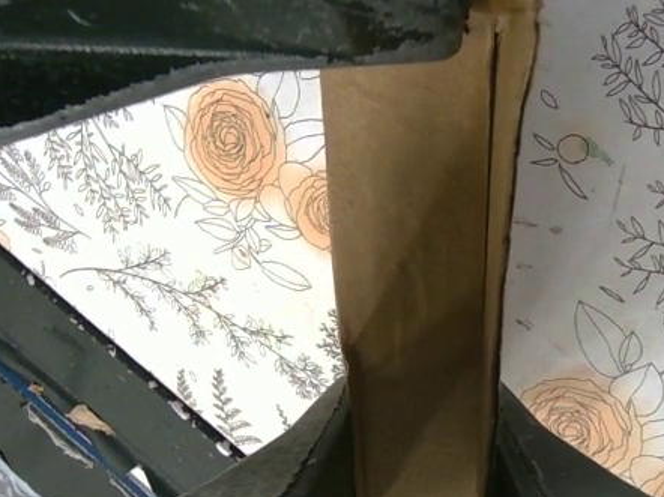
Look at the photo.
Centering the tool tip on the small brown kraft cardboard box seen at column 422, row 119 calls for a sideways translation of 0.1 centimetres right.
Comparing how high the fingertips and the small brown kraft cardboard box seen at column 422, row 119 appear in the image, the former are lower.
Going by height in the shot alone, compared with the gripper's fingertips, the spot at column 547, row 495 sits lower.
